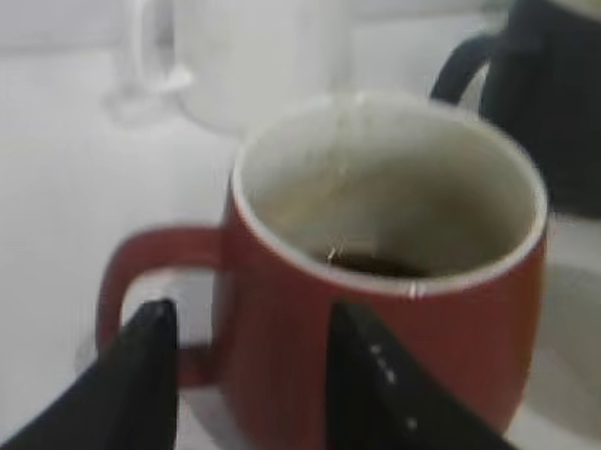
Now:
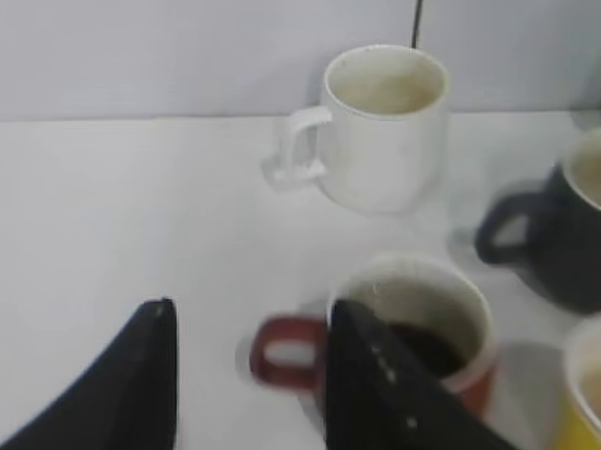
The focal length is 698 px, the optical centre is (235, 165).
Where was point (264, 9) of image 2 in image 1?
out of view
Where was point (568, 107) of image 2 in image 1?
[478, 8]
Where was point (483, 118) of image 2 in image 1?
[383, 27]
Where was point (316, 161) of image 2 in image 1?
[178, 68]
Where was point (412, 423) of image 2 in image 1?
on the gripper
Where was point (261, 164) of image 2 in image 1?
[99, 97]
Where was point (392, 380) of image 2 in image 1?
on the gripper
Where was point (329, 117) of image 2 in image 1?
out of view
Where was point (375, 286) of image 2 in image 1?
[303, 163]
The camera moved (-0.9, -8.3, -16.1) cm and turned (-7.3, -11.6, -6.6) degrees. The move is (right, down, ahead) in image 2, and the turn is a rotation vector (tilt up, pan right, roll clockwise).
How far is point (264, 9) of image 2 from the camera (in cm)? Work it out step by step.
Same point in image 1: out of view, so can't triangulate
Depth by eye ≈ 49.3 cm
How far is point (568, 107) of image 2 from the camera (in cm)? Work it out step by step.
Same point in image 1: (478, 8)
Lens distortion: small
Without the rotation = (478, 8) rotated by (7.3, 11.6, 6.6) degrees = (690, -68)
Parallax in y = -68 − 107 = -175 px
Pixels from centre = -68 − 165 = -233 px
Depth = (focal length × move down − pixels from centre × move ahead) ÷ parallax = (698 × (-8.3) − (-233) × (-16.1)) ÷ (-175) = (-5793.4 − 3751.3) ÷ (-175) = -9544.7 ÷ (-175) = 54.5 cm
